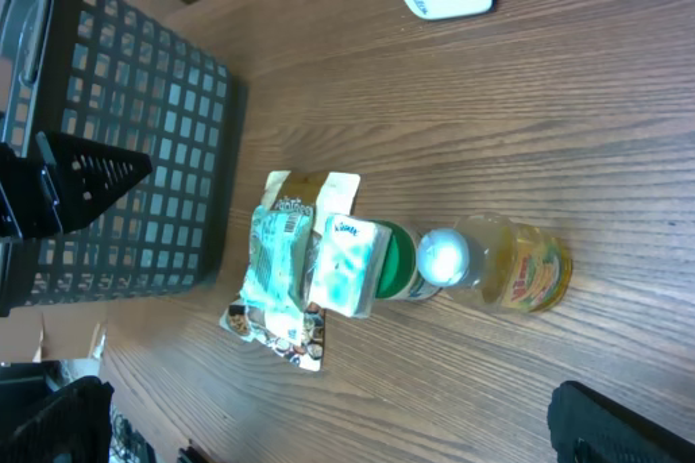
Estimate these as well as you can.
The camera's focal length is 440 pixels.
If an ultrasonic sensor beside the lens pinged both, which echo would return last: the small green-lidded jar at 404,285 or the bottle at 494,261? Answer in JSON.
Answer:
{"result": "the small green-lidded jar"}
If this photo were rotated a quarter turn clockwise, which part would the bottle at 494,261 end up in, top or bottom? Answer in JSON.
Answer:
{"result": "bottom"}
